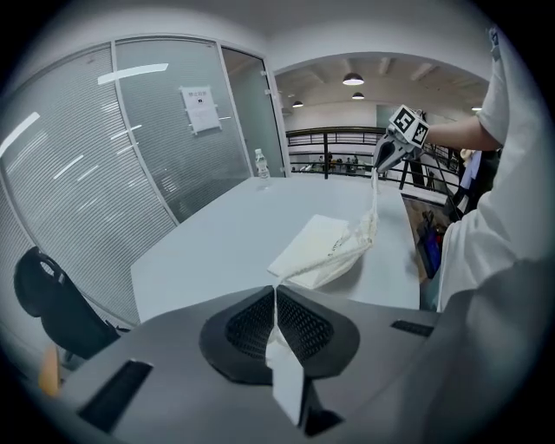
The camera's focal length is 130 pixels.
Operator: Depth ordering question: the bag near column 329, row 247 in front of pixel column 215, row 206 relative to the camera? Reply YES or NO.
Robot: YES
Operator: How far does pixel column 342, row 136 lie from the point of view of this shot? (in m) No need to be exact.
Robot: 2.68 metres
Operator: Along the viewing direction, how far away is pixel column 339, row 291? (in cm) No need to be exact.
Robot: 26 centimetres
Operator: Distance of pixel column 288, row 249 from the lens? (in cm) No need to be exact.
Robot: 38 centimetres
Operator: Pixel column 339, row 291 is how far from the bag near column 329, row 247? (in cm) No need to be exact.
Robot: 13 centimetres
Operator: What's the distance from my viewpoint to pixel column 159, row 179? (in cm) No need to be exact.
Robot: 83 centimetres
